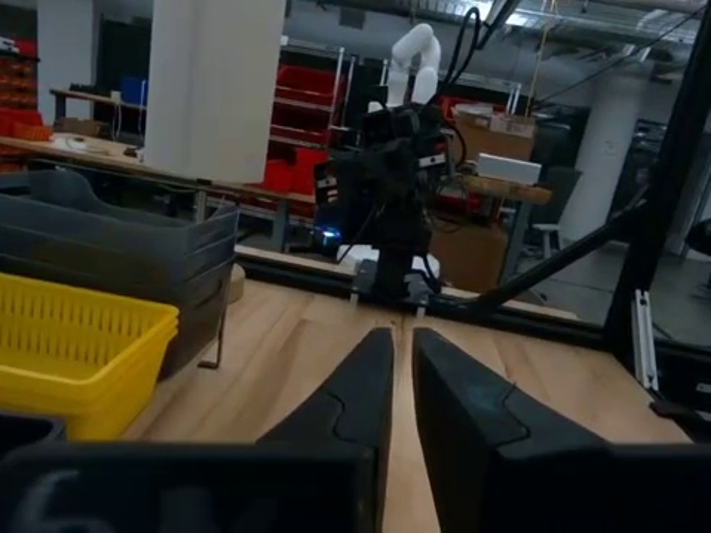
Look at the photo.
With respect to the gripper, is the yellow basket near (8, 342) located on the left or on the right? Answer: Left
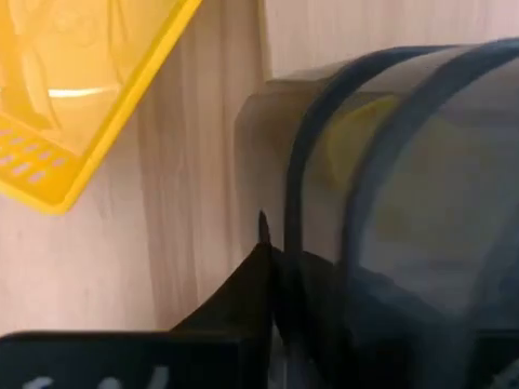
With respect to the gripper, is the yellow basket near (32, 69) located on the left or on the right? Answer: Left
